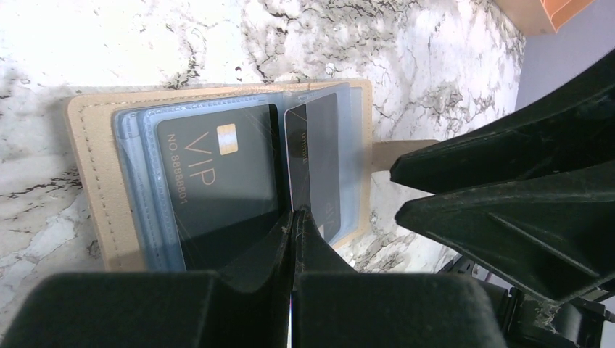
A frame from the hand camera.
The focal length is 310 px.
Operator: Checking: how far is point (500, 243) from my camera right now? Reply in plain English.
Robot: About 0.138 m.
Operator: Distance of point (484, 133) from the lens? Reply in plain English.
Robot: Point (484, 133) sits about 0.148 m away.
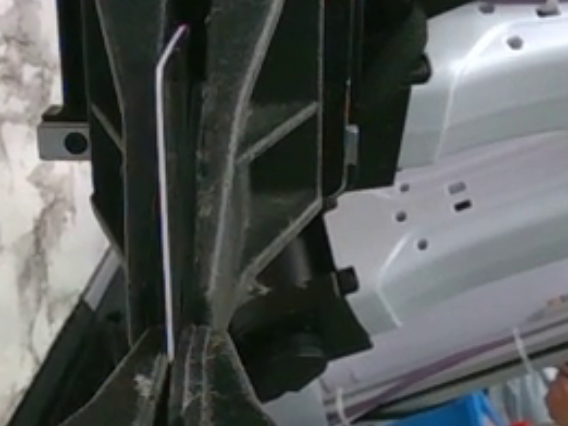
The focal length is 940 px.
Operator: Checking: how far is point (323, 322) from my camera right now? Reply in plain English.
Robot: About 0.464 m.
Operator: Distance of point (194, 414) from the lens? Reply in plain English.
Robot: Point (194, 414) sits about 0.103 m away.
